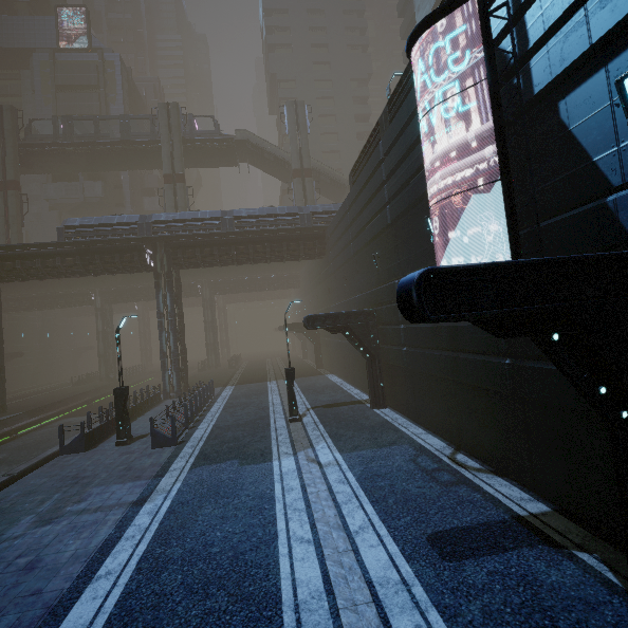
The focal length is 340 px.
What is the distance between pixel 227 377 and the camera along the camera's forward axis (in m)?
34.7

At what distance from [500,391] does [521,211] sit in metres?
4.40

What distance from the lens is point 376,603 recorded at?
17.5 ft

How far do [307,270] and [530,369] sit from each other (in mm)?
33576

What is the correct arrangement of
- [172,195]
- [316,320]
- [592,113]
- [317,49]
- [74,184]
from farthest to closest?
[317,49] > [74,184] > [172,195] > [316,320] > [592,113]

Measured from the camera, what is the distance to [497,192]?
8147mm

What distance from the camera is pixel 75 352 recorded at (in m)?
58.1

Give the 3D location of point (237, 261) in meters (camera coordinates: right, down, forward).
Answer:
(-6.21, -4.26, 27.07)

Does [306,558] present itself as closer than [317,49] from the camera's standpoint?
Yes

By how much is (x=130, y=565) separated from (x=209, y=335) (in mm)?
42413

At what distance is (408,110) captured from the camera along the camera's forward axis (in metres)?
11.6

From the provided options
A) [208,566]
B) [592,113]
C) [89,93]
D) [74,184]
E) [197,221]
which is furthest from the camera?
[89,93]

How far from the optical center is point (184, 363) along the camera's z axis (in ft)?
91.2

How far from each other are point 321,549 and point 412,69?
1446 centimetres

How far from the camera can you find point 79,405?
3049 centimetres

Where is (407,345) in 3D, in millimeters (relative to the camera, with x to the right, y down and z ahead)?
(3742, 1233, 13706)

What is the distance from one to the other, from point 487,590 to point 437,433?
7.38m

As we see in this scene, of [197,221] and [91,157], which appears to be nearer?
[197,221]

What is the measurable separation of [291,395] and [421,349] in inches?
254

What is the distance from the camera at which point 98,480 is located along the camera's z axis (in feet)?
36.3

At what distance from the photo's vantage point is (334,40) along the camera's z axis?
181 feet

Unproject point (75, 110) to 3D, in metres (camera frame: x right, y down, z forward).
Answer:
(-34.45, -29.44, 47.56)

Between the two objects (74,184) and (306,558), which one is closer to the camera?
(306,558)
